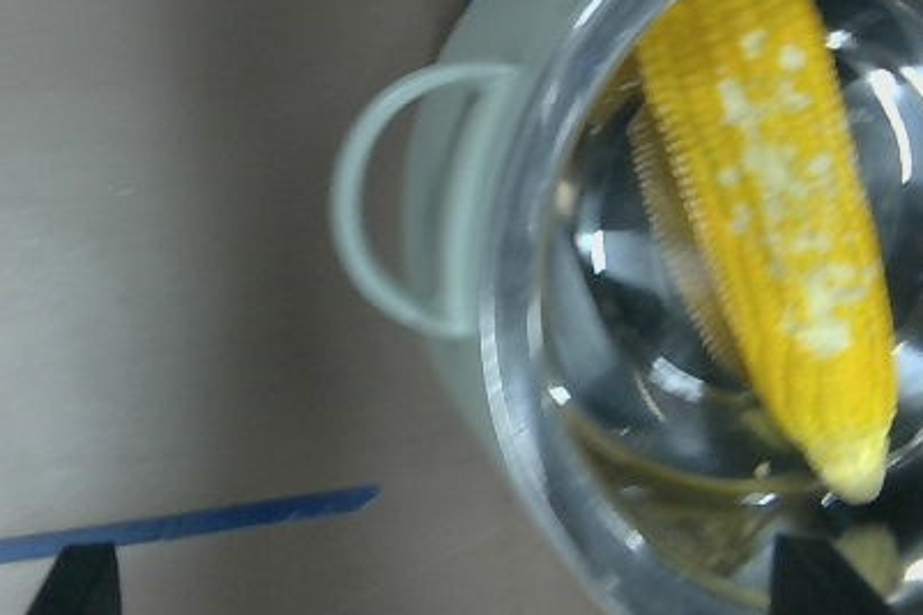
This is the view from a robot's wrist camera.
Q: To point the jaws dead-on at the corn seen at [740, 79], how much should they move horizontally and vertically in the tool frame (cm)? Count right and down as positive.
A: (10.9, -7.1)
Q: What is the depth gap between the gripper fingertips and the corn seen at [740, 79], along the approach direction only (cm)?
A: 18.2
